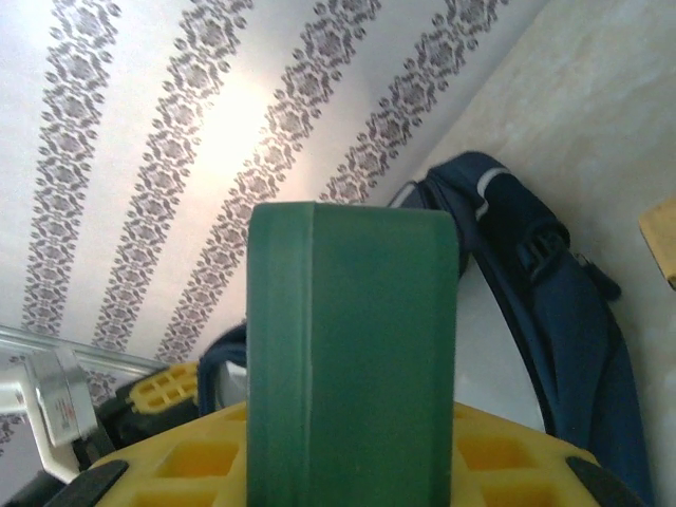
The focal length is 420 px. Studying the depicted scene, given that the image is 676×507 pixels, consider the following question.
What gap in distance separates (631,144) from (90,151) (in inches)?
26.39

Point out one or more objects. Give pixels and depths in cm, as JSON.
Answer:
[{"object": "case", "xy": [349, 338], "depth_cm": 5.2}]

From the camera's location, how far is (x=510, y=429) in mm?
71

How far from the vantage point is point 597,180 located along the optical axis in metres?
0.35

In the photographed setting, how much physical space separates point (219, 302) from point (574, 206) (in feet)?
2.21

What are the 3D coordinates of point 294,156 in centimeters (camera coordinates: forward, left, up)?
(63.2, 6.7, 15.4)

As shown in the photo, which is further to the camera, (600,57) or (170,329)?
(170,329)

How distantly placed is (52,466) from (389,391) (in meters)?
0.27

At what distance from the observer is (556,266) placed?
0.29 meters

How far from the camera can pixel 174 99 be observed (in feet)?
1.86

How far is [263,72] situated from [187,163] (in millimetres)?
186

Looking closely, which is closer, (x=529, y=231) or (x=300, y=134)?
(x=529, y=231)

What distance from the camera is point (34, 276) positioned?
77.6cm

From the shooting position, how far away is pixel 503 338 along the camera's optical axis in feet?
1.01

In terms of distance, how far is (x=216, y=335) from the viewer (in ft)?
3.01

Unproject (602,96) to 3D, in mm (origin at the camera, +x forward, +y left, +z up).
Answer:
(371, -238, 146)

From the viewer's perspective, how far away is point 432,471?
0.05 m

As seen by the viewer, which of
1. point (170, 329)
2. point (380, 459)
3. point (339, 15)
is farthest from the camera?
point (170, 329)
